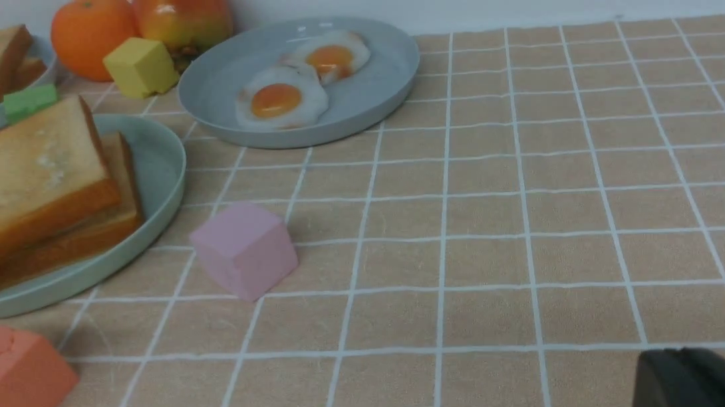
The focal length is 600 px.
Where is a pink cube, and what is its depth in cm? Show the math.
Location: (243, 249)
Endpoints: (218, 213), (275, 284)
Apparent span = sqrt((275 - 218)^2 + (284 - 213)^2) = 91 px
Real span: about 4.8 cm
Distance from the camera = focal length * real span / apparent span = 600 * 4.8 / 91 = 31.6 cm
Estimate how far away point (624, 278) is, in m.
0.308
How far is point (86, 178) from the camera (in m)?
0.326
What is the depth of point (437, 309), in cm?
30.4
